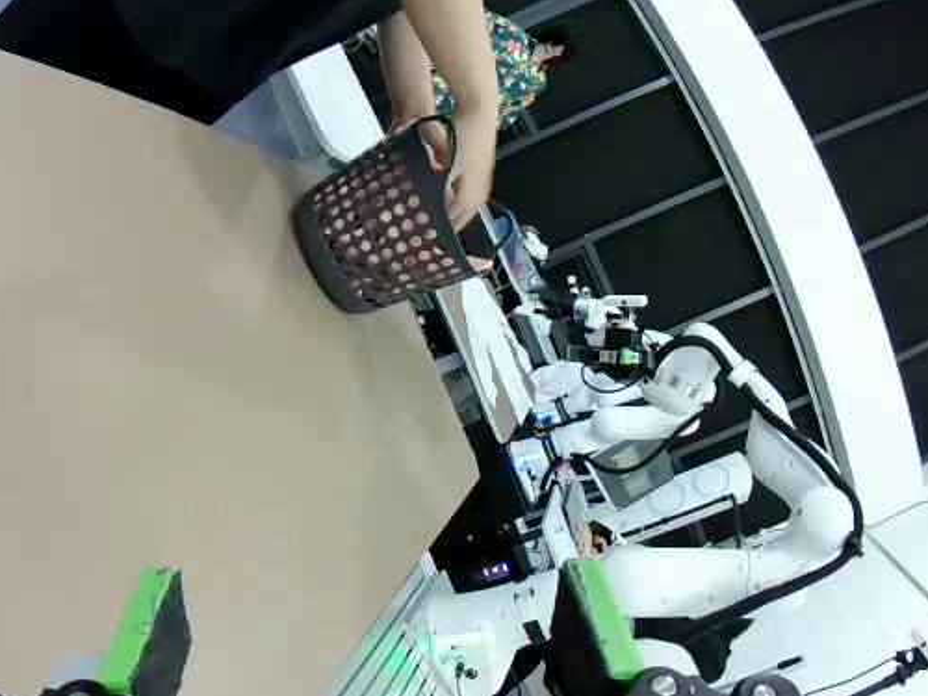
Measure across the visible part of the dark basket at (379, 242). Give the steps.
Actual size ≈ 20.1 cm
Edges: (365, 153), (412, 294)
Size in the image = sqrt((412 - 365)^2 + (294 - 153)^2) = 149 px
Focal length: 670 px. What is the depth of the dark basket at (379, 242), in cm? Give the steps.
Distance = focal length * actual size / size in the image = 670 * 20.1 / 149 = 90.4 cm
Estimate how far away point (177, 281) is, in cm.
58.0
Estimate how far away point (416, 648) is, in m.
1.038
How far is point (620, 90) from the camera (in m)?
4.585
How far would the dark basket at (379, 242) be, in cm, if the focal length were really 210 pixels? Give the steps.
Distance = focal length * actual size / size in the image = 210 * 20.1 / 149 = 28.3 cm
